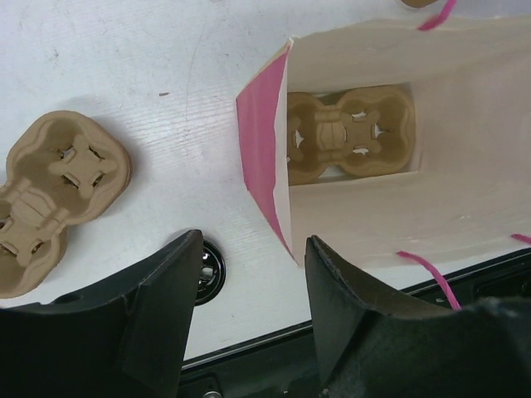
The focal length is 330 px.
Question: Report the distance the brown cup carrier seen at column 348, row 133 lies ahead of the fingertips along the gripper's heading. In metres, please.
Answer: 0.258

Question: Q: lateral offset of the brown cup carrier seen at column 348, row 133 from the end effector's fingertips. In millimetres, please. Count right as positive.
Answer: +111

